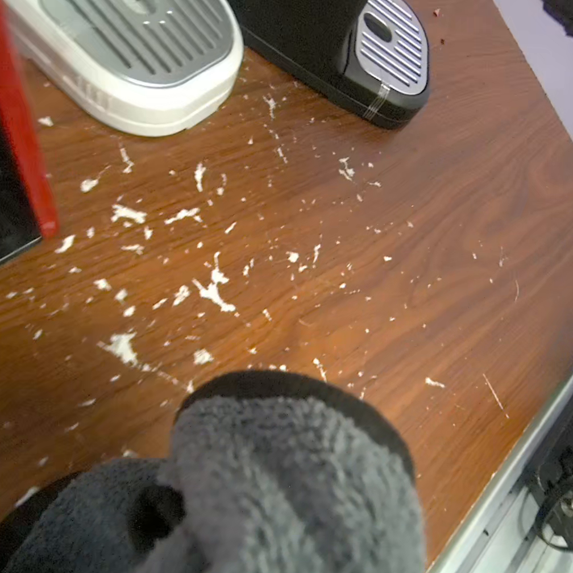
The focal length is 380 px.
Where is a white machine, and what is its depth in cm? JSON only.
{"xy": [139, 45], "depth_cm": 20.1}
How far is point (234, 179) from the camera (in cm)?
23.6
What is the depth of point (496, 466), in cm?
27.3
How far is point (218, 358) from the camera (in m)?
0.204
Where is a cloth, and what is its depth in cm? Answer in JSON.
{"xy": [241, 549], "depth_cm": 4.8}
